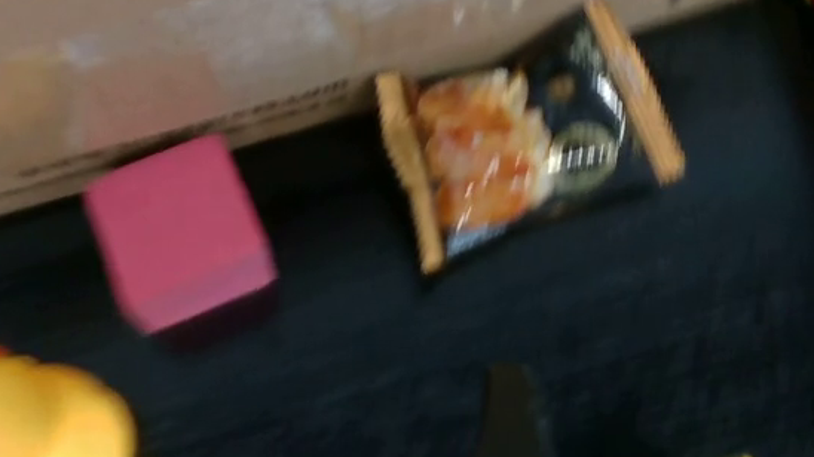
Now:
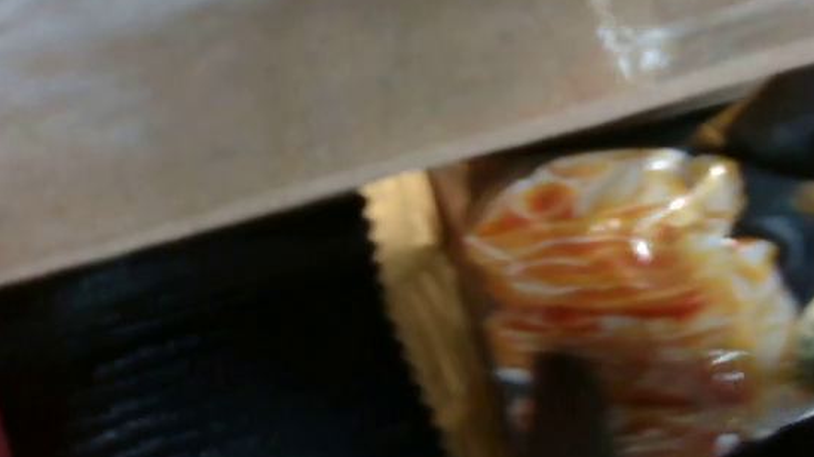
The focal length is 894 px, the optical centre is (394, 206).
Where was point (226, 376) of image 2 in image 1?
[343, 200]
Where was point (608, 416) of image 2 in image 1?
on the gripper
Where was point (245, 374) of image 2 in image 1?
[352, 199]
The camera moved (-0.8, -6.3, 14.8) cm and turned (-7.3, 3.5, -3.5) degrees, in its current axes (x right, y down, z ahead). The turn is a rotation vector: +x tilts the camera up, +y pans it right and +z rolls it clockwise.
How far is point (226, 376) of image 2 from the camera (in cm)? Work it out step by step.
In image 1: (343, 200)
Lens distortion: small
With the camera's turn undone = (343, 200) rotated by (7.3, -3.5, 3.5) degrees = (291, 80)
Shift in y = 80 - 376 = -296 px
Pixels from centre = 80 - 206 = -126 px
Depth = (focal length * move down - pixels from centre * move ahead) / shift = (894 * (-6.3) - (-126) * 14.8) / (-296) = (-5632.2 - (-1864.8)) / (-296) = -3767.4 / (-296) = 12.7 cm
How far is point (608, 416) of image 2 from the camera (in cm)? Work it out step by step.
In image 1: it moves with the camera, so can't triangulate
Estimated depth: about 9.6 cm
